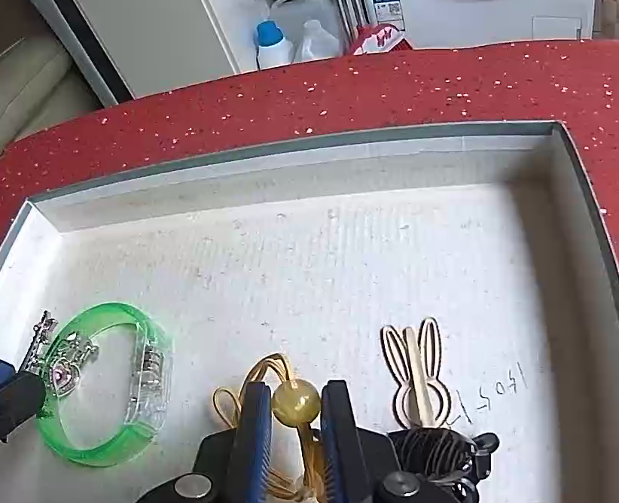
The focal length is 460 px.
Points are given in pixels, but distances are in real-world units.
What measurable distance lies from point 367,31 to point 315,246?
2.882ft

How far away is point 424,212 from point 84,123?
304 mm

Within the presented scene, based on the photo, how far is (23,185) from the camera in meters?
0.336

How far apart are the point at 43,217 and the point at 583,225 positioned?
289mm

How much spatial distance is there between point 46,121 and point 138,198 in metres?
0.796

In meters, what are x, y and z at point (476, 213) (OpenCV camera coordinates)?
(0.073, -0.017, 0.195)

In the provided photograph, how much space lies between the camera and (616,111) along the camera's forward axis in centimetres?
21.4

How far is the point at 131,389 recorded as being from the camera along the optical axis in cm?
18.5

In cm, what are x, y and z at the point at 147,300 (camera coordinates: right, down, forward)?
(-7.8, 2.3, 21.5)

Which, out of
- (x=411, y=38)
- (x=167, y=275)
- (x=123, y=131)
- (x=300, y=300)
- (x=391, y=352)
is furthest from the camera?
(x=411, y=38)

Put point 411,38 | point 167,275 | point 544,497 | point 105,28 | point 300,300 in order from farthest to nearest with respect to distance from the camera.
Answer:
1. point 411,38
2. point 105,28
3. point 167,275
4. point 300,300
5. point 544,497

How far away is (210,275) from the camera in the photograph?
0.213 metres

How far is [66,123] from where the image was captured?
14.54 inches

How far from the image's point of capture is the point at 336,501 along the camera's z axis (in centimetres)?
7.4

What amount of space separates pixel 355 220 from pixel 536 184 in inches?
3.42

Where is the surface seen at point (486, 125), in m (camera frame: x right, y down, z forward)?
(0.074, -0.054, 0.180)

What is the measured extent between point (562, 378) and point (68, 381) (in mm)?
211

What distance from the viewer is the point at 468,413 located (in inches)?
5.76

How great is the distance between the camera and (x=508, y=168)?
194 mm

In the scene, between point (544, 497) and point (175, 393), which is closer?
point (544, 497)

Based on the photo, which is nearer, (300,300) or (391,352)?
(391,352)

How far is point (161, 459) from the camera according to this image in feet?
0.538

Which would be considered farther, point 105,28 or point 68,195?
point 105,28
